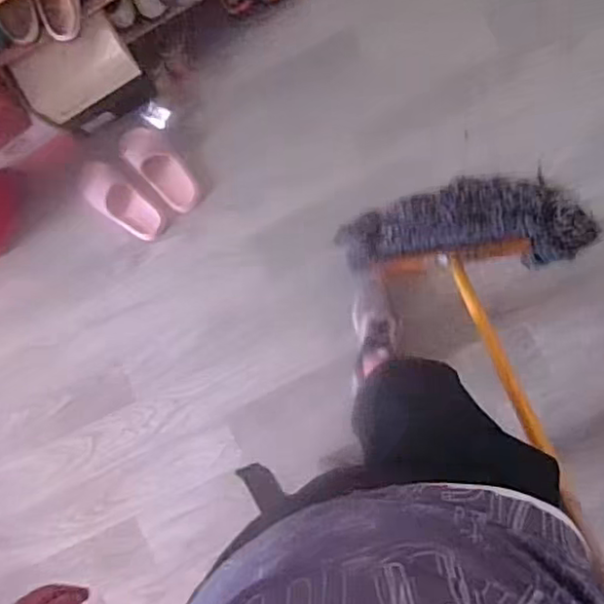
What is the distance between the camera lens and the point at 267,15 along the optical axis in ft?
5.322

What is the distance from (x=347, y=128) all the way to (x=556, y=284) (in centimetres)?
62.8

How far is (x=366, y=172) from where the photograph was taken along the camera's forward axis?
4.894ft

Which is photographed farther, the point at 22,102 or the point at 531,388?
the point at 531,388

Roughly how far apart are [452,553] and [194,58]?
5.063ft

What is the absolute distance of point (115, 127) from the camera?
5.154ft

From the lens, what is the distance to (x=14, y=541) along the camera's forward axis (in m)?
1.612

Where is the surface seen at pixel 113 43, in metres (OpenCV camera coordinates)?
(-0.414, -0.571, 1.346)

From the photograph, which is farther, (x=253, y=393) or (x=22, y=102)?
(x=253, y=393)

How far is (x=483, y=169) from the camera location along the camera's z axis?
151.2 centimetres

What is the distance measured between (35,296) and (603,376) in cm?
142.9

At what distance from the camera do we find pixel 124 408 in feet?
5.162

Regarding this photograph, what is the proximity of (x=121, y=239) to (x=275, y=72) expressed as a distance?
0.559 metres

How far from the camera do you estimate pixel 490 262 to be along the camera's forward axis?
4.845 feet

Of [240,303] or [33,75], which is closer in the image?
[33,75]

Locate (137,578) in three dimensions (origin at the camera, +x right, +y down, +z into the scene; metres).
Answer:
(-0.388, 0.651, 1.521)

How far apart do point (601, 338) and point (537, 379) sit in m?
0.181

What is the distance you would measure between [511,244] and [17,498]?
1.383m

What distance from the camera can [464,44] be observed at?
59.25 inches

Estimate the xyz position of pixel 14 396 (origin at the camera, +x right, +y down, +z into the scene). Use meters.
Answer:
(-0.735, 0.237, 1.620)

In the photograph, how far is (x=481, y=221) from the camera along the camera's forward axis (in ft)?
4.837
